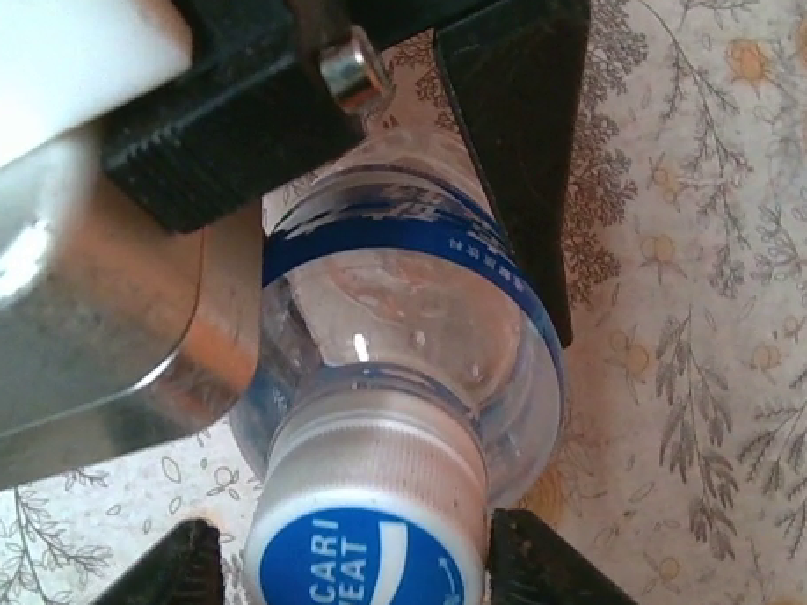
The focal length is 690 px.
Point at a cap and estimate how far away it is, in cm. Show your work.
Position in the image: (368, 535)
Edges: (252, 527), (486, 527)
Size in pixels = 486 - 252 = 234 px
True size ≈ 2.9 cm
Depth = focal length * true size / size in pixels = 690 * 2.9 / 234 = 8.6 cm
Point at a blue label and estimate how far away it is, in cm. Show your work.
Position in the image: (361, 583)
Edges: (261, 584), (463, 584)
Size in pixels = 463 - 261 = 202 px
True size ≈ 2.5 cm
Depth = focal length * true size / size in pixels = 690 * 2.5 / 202 = 8.5 cm
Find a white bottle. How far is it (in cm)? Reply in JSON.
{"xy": [399, 415], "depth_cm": 9.2}
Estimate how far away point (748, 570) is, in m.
0.290
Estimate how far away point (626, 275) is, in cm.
28.1
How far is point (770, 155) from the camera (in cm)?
29.4
